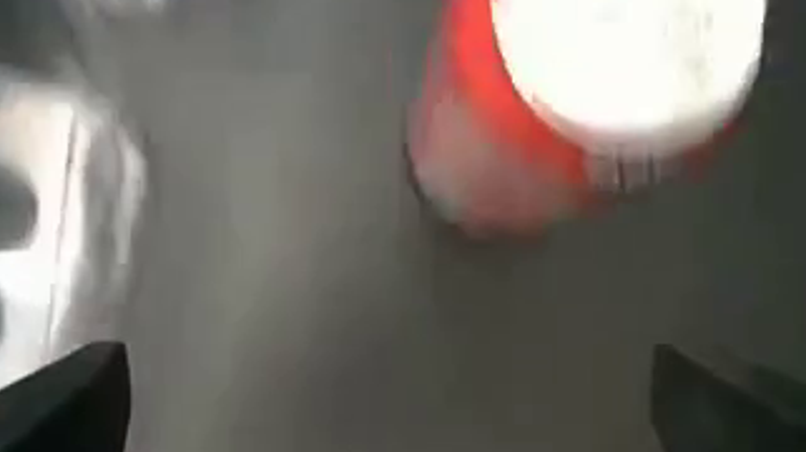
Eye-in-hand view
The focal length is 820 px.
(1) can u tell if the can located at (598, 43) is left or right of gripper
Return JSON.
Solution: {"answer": "right"}
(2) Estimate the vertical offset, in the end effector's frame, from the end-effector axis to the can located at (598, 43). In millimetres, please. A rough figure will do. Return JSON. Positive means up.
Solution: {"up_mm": 36}
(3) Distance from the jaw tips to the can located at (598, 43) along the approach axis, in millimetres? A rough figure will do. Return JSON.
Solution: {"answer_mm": 79}
